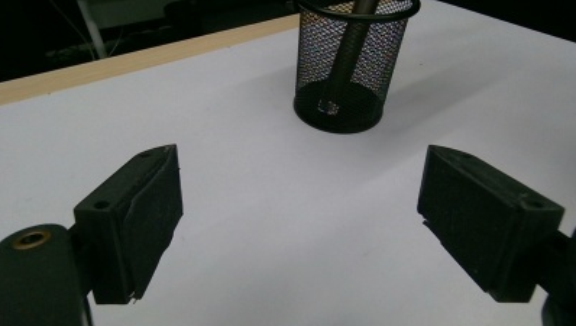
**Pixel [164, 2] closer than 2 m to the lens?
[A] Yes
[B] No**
A

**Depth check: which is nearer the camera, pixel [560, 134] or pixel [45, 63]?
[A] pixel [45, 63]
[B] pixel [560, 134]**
B

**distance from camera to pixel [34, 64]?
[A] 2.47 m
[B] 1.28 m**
B

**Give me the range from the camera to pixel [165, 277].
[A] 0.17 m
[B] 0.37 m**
A

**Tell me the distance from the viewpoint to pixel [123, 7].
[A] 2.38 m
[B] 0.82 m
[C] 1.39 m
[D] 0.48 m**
C

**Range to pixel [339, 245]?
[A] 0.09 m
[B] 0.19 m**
B

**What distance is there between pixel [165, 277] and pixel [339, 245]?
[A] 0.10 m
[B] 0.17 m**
A

